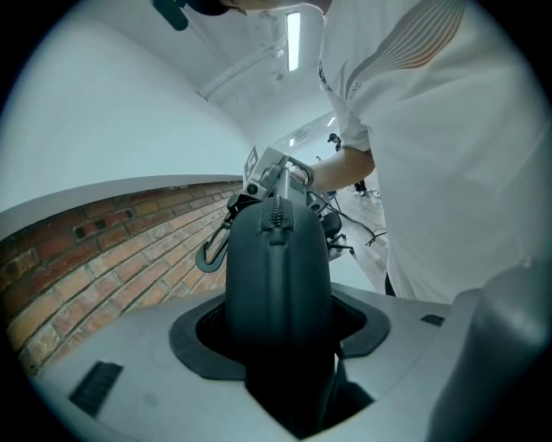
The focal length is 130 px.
Looking at pixel column 190, row 172 and the zipper located at column 277, row 214, what sits nearer the lens is the zipper located at column 277, row 214.
Looking at pixel column 277, row 308 and pixel column 303, row 120, what sits nearer the lens is pixel column 277, row 308.
Looking at pixel column 243, row 318 and pixel column 314, row 154, what sits nearer the lens is pixel column 243, row 318.
Looking at pixel column 241, row 154 and pixel column 312, row 234, what sits nearer the lens is pixel column 312, row 234.
